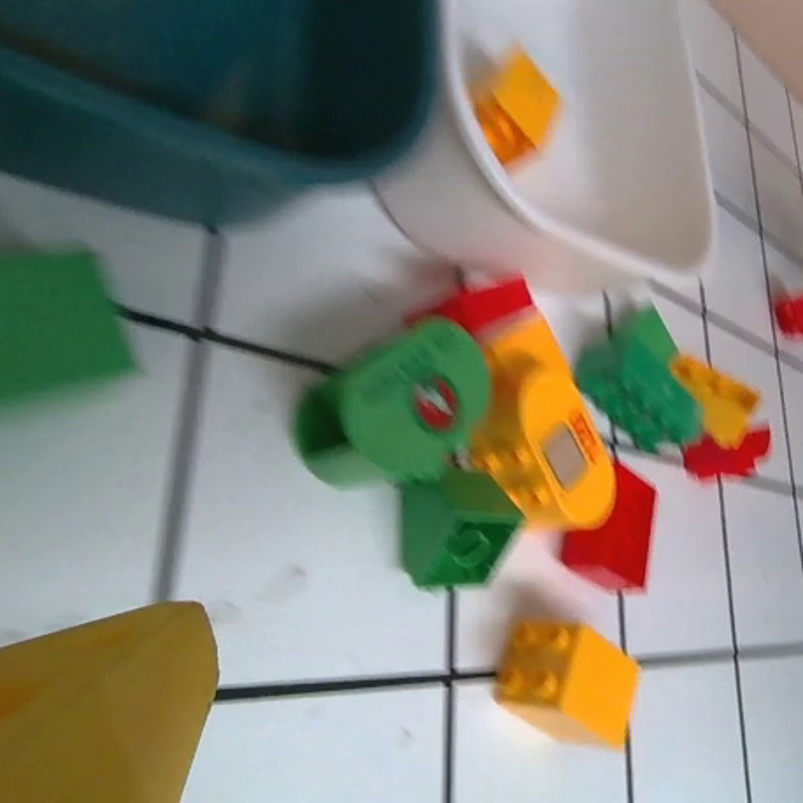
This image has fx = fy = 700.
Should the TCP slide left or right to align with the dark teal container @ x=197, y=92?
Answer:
left
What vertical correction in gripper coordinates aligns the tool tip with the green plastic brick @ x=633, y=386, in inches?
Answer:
down by 2.7 inches
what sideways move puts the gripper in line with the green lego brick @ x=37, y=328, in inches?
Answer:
left by 4.1 inches
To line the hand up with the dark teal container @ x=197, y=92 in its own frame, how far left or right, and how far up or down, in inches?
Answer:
left by 4.0 inches and up by 2.3 inches
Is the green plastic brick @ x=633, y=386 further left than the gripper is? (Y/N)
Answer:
N
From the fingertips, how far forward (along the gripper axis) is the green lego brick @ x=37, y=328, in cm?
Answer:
6.9 centimetres
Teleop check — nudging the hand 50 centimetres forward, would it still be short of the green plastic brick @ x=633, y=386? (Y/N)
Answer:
N
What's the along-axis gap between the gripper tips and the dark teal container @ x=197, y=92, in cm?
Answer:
16.9 centimetres
